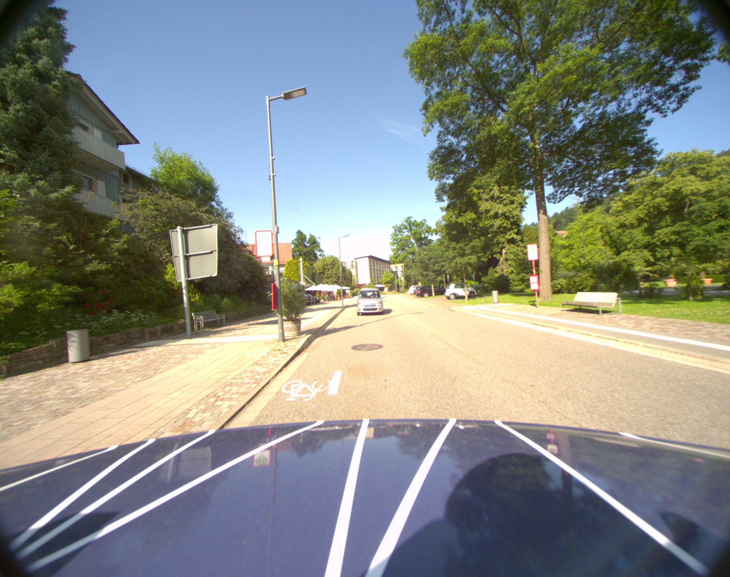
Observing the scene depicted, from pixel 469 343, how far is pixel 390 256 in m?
57.7

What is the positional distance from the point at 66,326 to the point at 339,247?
2055 centimetres

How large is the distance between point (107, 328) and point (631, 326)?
15964 millimetres

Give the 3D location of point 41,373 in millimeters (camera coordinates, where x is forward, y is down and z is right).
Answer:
(5995, 1912, -7596)

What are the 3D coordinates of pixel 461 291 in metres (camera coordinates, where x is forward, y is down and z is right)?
(24.95, -0.03, 9.29)

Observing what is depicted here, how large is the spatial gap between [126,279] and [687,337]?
17.5 meters

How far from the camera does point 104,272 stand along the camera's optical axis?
8601 millimetres

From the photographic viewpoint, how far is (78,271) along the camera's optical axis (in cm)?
856

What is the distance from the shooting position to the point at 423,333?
30.9 feet

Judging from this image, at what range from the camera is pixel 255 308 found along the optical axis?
1836 cm

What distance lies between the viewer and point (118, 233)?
10727 millimetres

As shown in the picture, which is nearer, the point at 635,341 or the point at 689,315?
the point at 635,341

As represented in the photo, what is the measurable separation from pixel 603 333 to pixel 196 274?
43.8 ft

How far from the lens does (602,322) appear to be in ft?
27.3

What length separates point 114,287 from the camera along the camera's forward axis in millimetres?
9433

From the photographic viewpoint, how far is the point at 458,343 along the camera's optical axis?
757 centimetres

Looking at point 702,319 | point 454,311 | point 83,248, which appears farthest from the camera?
point 454,311

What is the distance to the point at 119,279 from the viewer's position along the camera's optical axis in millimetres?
9595

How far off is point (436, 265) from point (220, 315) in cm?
2418

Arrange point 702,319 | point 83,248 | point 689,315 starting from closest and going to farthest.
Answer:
1. point 702,319
2. point 689,315
3. point 83,248

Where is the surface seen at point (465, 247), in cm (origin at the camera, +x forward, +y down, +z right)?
(2126, -365, 825)

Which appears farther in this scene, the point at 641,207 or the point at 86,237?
the point at 641,207

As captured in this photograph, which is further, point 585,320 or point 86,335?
point 585,320
